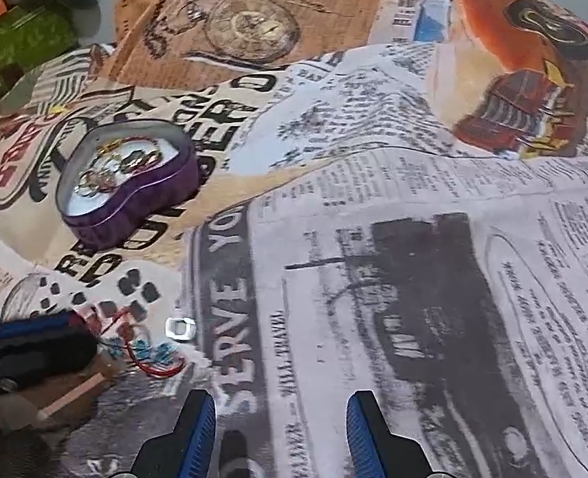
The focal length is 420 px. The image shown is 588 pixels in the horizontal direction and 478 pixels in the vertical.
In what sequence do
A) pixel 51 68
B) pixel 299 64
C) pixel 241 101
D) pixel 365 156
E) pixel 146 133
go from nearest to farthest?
1. pixel 365 156
2. pixel 146 133
3. pixel 241 101
4. pixel 299 64
5. pixel 51 68

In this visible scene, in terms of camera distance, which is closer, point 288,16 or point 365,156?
point 365,156

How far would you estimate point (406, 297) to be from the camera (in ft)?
0.594

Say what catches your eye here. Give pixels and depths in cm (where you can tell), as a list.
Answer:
- small silver ring [179, 327]
- tin [128, 182]: 25.1 cm
- red bracelet [152, 357]
- bedspread [564, 292]: 18.8 cm

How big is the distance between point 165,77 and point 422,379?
50.3cm

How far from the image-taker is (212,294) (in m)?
0.180

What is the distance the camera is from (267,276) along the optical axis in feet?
0.614

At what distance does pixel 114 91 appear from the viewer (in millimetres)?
525

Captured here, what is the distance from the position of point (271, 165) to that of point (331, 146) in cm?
4.2

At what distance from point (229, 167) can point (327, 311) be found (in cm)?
15.4

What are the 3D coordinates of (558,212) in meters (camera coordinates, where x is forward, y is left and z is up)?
(0.223, -0.161, 0.022)

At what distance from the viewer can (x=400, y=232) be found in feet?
0.667

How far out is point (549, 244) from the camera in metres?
0.210

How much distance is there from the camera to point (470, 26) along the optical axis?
20.99 inches

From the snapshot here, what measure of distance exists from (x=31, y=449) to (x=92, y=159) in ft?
0.741

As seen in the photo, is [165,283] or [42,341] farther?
[165,283]

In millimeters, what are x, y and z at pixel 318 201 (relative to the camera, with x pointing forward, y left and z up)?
(207, -12, 19)

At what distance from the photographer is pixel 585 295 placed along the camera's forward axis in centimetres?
18.4
